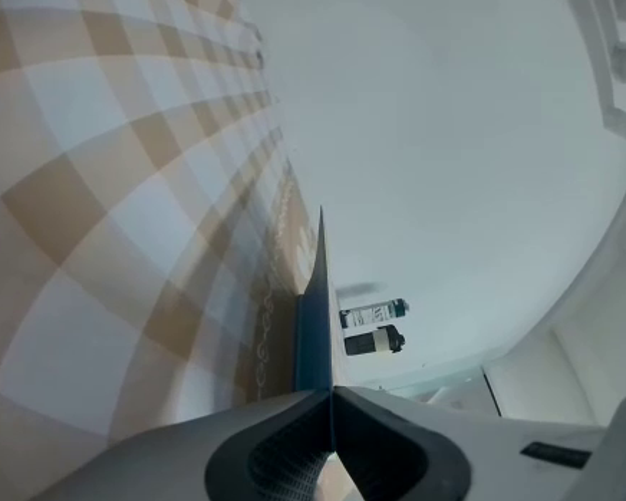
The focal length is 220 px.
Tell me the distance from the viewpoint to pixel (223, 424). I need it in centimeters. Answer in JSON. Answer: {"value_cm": 6.2}
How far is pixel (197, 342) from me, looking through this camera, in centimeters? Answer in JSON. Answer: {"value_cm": 10.9}
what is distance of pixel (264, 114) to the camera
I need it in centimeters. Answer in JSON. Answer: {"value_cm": 35.4}
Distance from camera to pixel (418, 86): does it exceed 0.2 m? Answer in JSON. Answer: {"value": true}
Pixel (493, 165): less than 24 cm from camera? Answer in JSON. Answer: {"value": false}
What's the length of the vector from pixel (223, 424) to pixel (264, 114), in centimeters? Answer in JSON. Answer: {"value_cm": 42.4}
